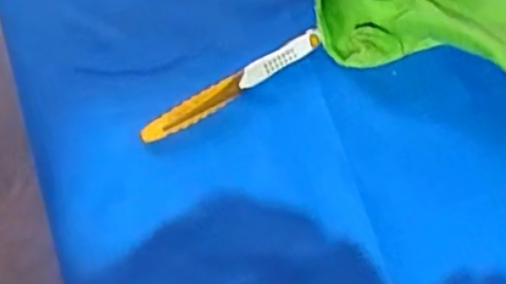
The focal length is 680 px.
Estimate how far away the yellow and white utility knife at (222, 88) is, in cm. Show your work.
Edges: (140, 140), (320, 35)
True size parallel to the image plane ~ 11.7 cm
Size in the image = sqrt((320 - 140)**2 + (140 - 35)**2) = 208 px
Depth = focal length * true size / size in the image = 680 * 11.7 / 208 = 38.2 cm
